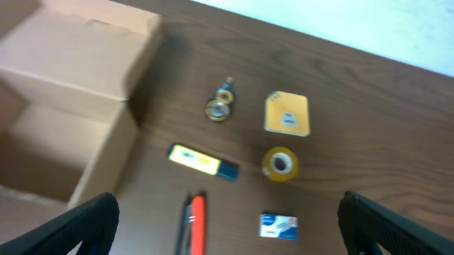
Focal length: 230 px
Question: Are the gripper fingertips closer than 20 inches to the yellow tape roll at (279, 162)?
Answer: yes

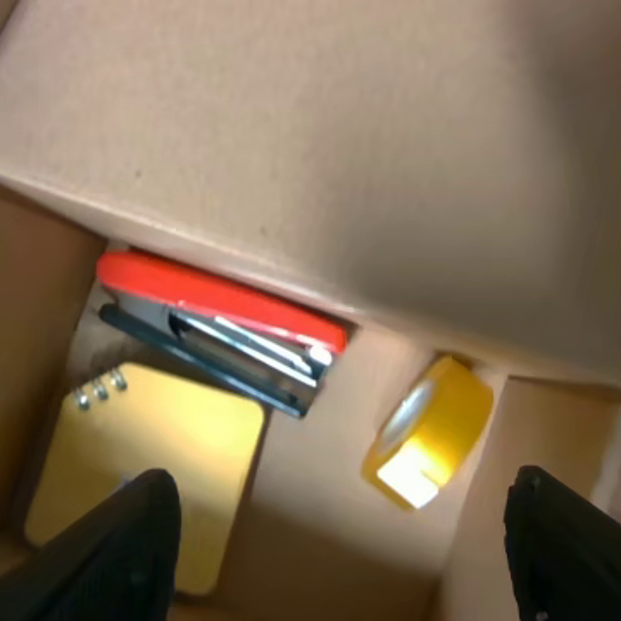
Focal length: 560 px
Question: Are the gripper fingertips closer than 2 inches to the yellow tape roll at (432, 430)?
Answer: no

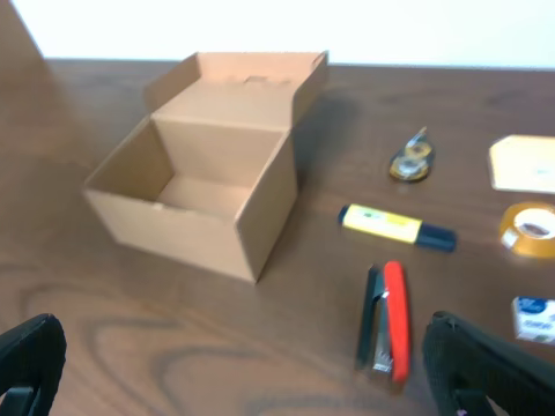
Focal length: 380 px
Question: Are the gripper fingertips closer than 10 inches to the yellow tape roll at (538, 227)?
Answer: no

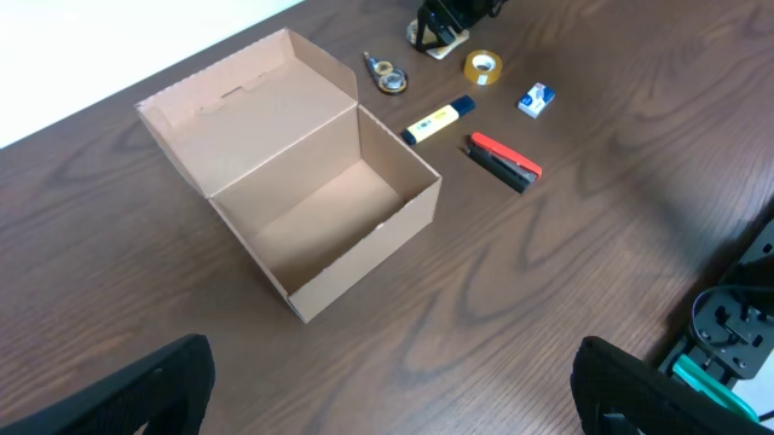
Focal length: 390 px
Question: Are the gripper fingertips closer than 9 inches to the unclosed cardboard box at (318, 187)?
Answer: no

